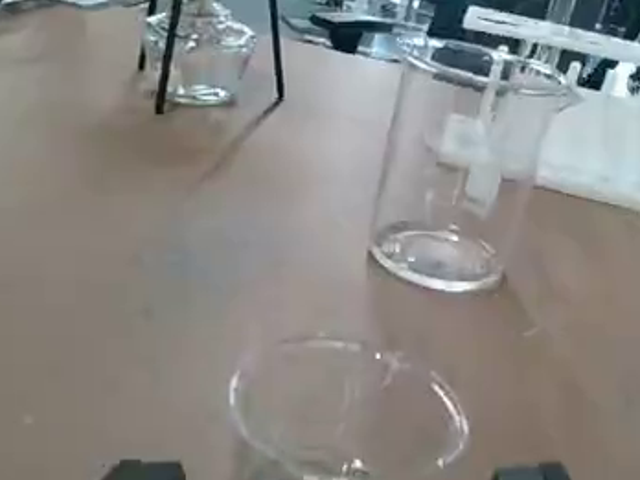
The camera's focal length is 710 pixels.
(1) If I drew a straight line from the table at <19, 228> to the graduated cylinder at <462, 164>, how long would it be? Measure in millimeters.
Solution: 190 mm
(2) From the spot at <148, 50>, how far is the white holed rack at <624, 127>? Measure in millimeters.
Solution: 347 mm
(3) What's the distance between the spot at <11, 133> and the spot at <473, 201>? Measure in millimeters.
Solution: 263 mm
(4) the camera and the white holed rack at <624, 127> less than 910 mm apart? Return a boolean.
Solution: true
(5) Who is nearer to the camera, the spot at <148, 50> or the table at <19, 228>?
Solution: the table at <19, 228>
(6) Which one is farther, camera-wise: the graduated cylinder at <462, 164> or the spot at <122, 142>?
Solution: the spot at <122, 142>
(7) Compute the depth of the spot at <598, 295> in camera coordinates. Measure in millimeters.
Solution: 340 mm
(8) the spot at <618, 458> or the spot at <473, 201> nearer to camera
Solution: the spot at <618, 458>
